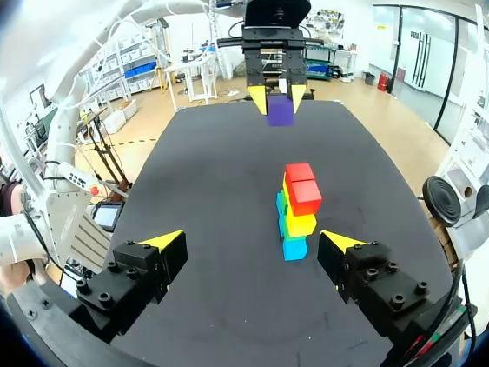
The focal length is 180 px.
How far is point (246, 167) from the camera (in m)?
0.411
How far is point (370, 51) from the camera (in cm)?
357.1
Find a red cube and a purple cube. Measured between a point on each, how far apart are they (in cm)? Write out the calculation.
Red cube: at (304, 193), depth ≈ 20.3 cm
Purple cube: at (280, 115), depth ≈ 21.5 cm
Gap in the image plane ≈ 9.6 cm
Depth gap = 21.5 - 20.3 = 1.2 cm
Distance = √(gap in the image plane² + depth gap²) = √(9.6² + 1.2²) = 9.7 cm
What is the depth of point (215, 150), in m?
0.461
